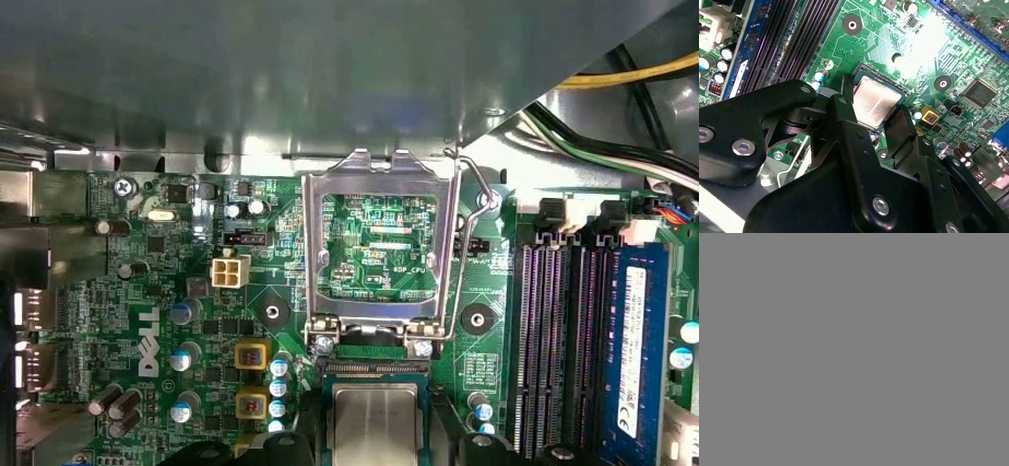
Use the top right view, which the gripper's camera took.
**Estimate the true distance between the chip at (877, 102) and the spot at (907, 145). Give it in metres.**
They're about 0.039 metres apart.

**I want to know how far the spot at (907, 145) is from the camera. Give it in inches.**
Close to 4.9 inches.

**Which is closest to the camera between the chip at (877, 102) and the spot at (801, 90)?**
The spot at (801, 90), I think.

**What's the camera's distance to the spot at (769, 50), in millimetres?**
It's 134 millimetres away.

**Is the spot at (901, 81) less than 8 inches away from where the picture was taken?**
Yep.

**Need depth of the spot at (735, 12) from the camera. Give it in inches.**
Approximately 4.3 inches.

